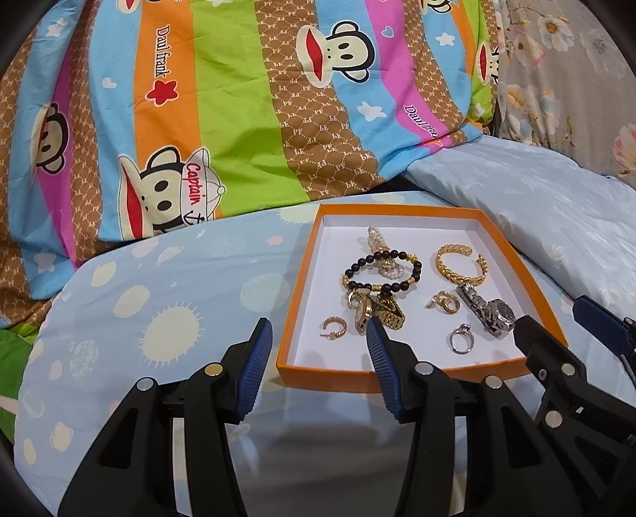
- the spot at x=156, y=124 distance to camera: 33.2cm.
- lens-to-spot at x=299, y=106 distance: 41.2cm.
- estimated depth of the spot at x=278, y=265: 24.9cm.
- more remote of the spot at x=441, y=308 and the spot at x=357, y=228: The spot at x=357, y=228.
- lens-to-spot at x=247, y=54 distance: 36.7cm.
- dist the spot at x=357, y=228 to the spot at x=299, y=106: 29.7cm.
